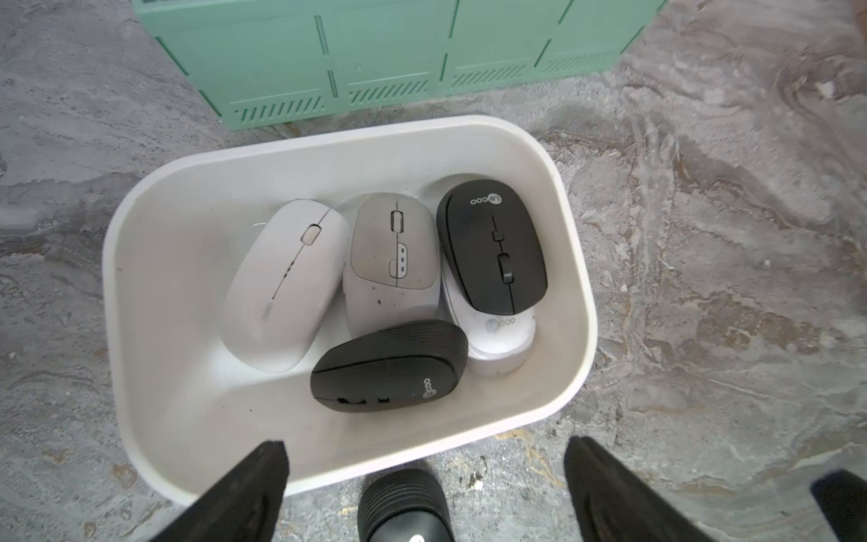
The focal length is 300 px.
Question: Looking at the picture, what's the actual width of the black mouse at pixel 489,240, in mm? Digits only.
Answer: 59

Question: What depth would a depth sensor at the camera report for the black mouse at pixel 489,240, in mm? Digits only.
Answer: 187

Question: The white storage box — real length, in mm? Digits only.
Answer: 246

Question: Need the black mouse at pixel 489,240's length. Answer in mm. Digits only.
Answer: 87

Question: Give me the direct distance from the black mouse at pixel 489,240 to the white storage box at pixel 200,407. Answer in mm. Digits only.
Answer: 195

